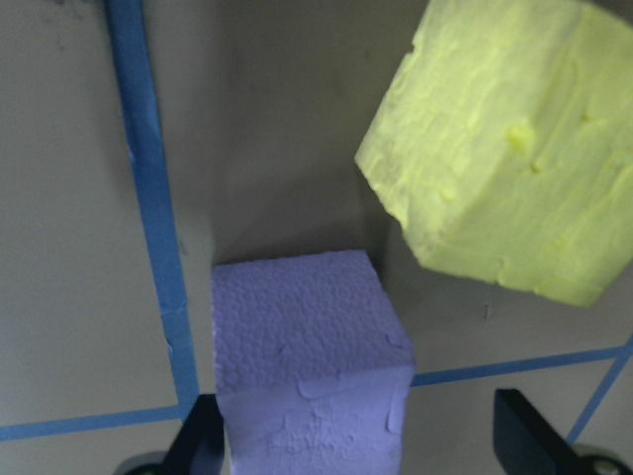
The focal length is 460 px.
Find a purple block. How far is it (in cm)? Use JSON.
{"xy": [315, 365], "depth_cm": 12.9}
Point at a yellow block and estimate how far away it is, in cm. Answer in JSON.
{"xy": [496, 150], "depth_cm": 9.5}
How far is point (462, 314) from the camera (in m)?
0.211
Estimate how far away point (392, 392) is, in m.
0.133
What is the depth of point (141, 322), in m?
0.176
